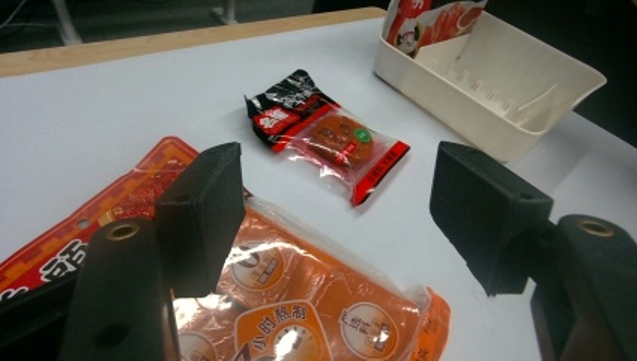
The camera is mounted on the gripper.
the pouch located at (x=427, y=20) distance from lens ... 39 centimetres
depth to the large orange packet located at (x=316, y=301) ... 20 centimetres
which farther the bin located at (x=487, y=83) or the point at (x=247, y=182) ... The bin located at (x=487, y=83)
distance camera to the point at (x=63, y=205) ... 23 centimetres
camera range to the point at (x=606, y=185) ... 39 centimetres
